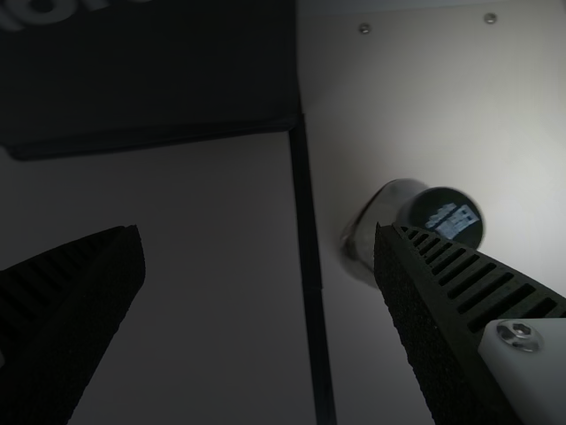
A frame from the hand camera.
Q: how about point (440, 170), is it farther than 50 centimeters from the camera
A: No.
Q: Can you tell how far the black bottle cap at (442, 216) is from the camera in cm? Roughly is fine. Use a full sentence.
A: Along the camera's viewing axis, the black bottle cap at (442, 216) is 17 centimeters out.
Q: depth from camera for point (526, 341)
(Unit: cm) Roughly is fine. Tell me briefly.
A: The photo places point (526, 341) at a depth of 6 centimeters.
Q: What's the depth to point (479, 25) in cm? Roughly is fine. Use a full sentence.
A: From the viewpoint of this photo, point (479, 25) is 38 centimeters away.
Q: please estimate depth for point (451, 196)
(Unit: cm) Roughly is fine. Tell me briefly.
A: Point (451, 196) has a depth from the camera of 17 centimeters.
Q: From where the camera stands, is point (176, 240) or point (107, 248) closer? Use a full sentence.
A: Comparing how far point (176, 240) and point (107, 248) are from the camera, the nearer is point (107, 248).
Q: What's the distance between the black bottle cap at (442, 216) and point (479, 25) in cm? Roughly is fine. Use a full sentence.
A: The 3D distance between the black bottle cap at (442, 216) and point (479, 25) comes to 33 centimeters.
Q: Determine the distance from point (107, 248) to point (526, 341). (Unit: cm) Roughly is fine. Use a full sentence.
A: Measured in 3D, the distance from point (107, 248) to point (526, 341) is 10 centimeters.
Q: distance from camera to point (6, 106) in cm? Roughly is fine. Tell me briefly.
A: The distance between the lens and point (6, 106) is 26 centimeters.
